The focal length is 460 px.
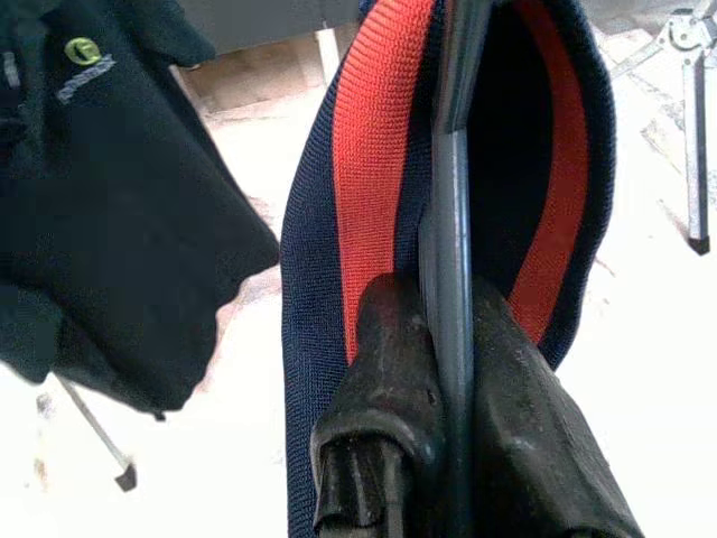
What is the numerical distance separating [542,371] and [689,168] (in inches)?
42.36

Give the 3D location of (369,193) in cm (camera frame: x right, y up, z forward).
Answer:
(0.2, 1.4, 9.2)

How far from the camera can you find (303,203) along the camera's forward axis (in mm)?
103

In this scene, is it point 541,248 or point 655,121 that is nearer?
point 541,248

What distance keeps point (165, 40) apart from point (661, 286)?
871 mm

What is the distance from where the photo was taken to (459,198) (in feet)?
0.235

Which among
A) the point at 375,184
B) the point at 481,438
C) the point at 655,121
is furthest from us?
the point at 655,121

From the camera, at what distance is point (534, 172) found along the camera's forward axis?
9.3 centimetres

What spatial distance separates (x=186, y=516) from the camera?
727 mm

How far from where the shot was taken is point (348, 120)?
8.6cm

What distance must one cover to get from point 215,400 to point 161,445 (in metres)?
0.114

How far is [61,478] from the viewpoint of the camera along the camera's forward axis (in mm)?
784

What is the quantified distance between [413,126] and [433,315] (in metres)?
0.034

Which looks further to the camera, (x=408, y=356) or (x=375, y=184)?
(x=375, y=184)

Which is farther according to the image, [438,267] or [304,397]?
[304,397]

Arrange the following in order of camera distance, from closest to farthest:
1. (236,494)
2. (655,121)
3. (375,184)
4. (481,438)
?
1. (481,438)
2. (375,184)
3. (236,494)
4. (655,121)

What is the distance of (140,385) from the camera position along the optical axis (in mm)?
672

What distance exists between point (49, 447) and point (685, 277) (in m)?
1.187

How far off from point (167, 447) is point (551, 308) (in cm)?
84.3

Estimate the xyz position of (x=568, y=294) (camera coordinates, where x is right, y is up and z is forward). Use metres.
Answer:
(0.045, -0.007, 0.098)

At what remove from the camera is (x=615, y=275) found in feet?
2.748

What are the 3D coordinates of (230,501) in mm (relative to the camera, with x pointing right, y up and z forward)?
(-209, -383, 730)

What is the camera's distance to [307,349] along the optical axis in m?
0.110
